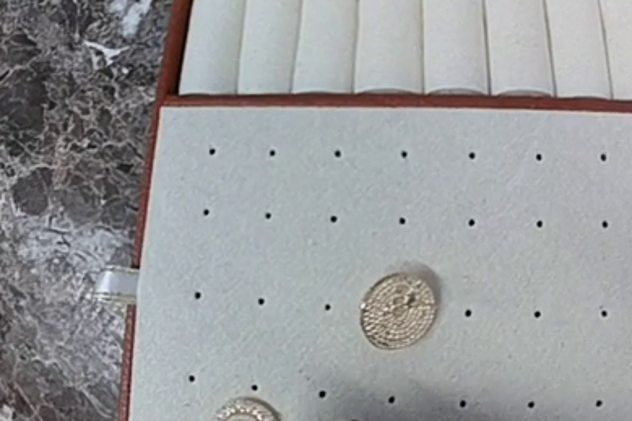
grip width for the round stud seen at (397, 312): 1.5 centimetres.
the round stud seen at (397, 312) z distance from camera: 10.6 centimetres.
